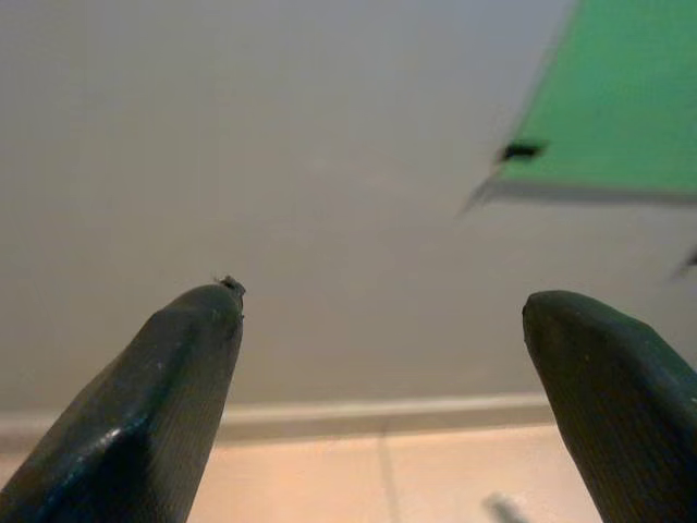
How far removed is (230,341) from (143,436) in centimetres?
3.2

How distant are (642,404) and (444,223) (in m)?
0.413

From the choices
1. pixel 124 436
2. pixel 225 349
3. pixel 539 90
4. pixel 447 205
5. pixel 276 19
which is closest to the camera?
pixel 124 436

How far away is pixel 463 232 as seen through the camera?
482mm

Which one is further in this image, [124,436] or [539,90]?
[539,90]

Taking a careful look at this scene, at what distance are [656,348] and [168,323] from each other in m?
0.078

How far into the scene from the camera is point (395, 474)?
2.440 feet

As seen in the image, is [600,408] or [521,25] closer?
[600,408]

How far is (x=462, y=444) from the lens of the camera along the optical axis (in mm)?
773

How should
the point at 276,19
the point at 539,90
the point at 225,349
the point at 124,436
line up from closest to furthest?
the point at 124,436, the point at 225,349, the point at 276,19, the point at 539,90

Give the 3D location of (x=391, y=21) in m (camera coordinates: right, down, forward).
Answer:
(0.027, -0.170, 0.309)

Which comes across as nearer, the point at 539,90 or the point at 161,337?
the point at 161,337

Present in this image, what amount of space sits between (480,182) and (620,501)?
390mm

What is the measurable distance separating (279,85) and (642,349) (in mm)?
319

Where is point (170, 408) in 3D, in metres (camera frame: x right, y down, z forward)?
(-0.026, 0.020, 0.062)

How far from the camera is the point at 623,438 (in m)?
0.068

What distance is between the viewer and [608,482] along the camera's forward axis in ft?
0.235

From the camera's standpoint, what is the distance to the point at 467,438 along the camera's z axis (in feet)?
2.553

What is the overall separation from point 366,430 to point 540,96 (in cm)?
60.7

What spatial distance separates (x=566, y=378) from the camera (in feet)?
0.274

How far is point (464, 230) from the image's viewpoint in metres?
0.479

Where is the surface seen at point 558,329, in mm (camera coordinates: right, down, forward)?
(40, 13, 86)

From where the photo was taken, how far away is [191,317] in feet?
0.247
